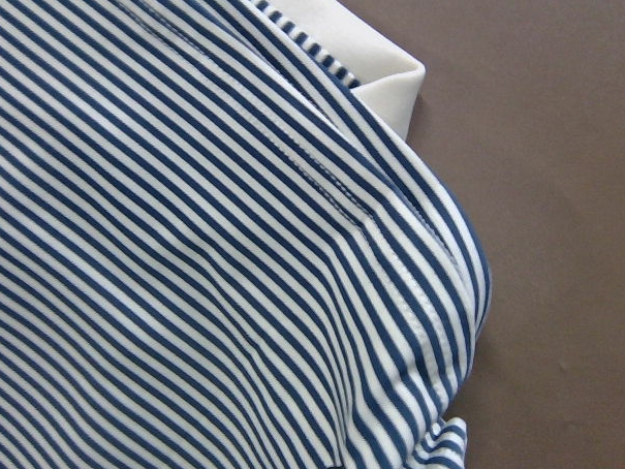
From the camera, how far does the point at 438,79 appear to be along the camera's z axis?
0.628 ft

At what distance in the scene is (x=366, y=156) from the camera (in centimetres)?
18.3

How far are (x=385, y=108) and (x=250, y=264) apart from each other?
8.2 cm

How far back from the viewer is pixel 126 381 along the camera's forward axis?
0.655 ft

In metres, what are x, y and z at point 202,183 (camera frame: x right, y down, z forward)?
(-0.044, -0.021, 0.194)

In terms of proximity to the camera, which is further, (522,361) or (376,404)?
(522,361)

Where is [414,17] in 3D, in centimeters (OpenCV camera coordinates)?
(4.1, -8.7, 19.2)

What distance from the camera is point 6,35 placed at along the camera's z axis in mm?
205

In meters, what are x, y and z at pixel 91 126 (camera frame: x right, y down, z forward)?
(-0.092, -0.045, 0.199)

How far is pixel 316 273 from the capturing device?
0.184 meters

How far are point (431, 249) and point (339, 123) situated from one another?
0.061m

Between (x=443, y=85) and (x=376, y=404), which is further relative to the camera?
(x=443, y=85)

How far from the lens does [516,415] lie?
0.190 metres

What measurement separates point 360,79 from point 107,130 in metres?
0.106

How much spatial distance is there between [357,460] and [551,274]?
4.15 inches

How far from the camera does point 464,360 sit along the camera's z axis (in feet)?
0.547

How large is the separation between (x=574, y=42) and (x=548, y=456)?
0.166 meters

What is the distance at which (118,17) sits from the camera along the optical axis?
0.201 metres

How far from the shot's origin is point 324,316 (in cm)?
18.0

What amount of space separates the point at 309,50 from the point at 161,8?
6.4 cm

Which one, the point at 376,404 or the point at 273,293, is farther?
the point at 273,293
